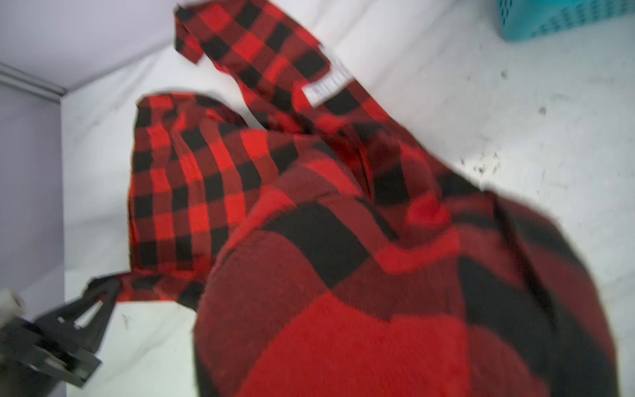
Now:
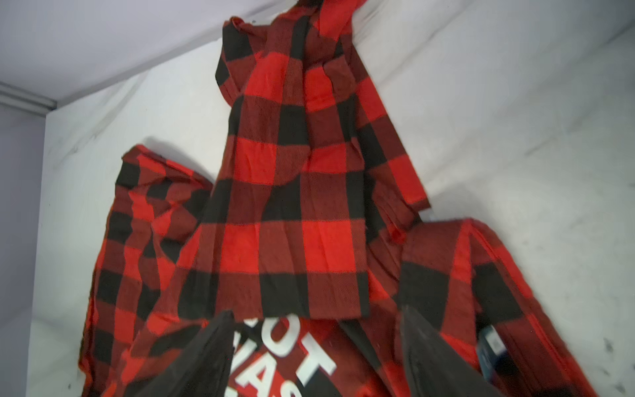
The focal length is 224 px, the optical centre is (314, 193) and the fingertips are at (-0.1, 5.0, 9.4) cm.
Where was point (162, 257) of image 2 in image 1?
[186, 153]
